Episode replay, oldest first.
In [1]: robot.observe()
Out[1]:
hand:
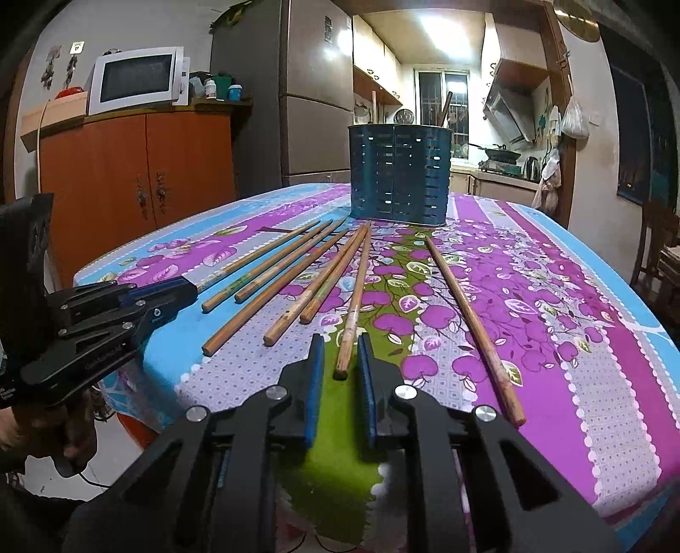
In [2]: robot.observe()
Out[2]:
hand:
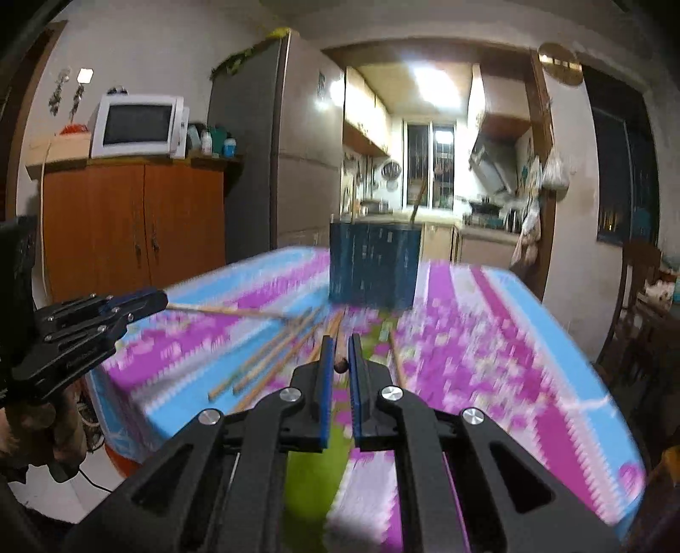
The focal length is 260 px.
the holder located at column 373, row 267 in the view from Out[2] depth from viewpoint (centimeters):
39.5
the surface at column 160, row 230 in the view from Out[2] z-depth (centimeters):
79.6
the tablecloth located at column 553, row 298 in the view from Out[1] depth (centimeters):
16.6
